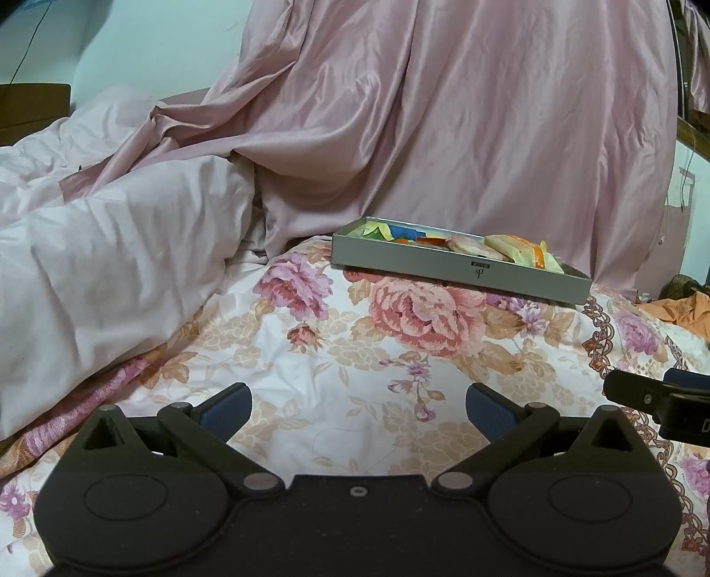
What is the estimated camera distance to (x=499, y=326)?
0.394 meters

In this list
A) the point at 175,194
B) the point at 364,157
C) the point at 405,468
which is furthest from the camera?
the point at 364,157

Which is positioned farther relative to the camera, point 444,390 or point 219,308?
point 219,308

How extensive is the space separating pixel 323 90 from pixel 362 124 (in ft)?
0.387

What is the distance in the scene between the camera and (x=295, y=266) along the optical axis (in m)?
0.426

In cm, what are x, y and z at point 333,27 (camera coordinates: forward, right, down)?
(47.7, -4.8, -54.7)

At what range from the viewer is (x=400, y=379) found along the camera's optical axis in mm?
327

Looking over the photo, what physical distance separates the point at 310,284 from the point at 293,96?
383mm

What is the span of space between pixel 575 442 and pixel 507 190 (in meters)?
0.666

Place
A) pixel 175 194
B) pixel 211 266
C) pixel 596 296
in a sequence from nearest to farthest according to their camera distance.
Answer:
pixel 175 194
pixel 211 266
pixel 596 296

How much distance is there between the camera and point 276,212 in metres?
0.493

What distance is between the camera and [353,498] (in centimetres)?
5.5

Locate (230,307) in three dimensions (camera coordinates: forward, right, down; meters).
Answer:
(0.409, -0.167, 0.001)

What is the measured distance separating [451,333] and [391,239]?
26.7cm

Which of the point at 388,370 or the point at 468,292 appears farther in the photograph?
the point at 468,292

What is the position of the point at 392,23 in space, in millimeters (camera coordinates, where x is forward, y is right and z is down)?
(489, 70, -576)

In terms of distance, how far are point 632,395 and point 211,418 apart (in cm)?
16.0

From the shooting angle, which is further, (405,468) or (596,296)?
(596,296)

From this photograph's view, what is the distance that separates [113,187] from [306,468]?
12.08 inches

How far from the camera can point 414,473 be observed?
0.223 metres

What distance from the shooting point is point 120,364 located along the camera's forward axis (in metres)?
0.233

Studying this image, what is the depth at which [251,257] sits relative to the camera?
0.502m

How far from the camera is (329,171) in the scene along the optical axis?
0.495 meters
